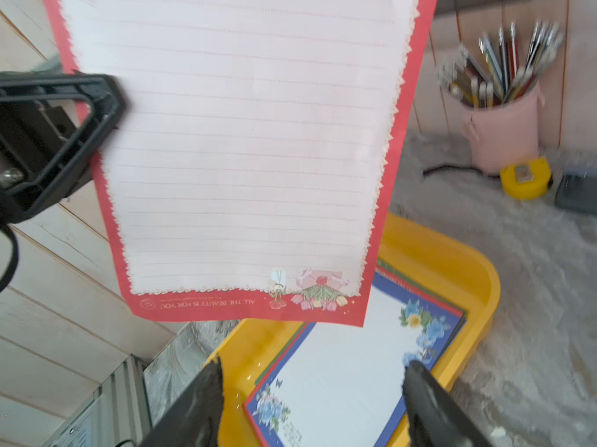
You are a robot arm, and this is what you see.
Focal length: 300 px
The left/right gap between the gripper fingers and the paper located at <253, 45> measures 30 millimetres to the left.
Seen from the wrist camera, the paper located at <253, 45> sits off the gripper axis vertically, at 90 millimetres up.
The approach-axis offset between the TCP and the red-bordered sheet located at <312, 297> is 92 millimetres.
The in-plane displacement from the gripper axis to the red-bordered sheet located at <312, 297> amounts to 3 millimetres to the left and 51 millimetres down.
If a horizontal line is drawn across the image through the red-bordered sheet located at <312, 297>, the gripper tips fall below it.
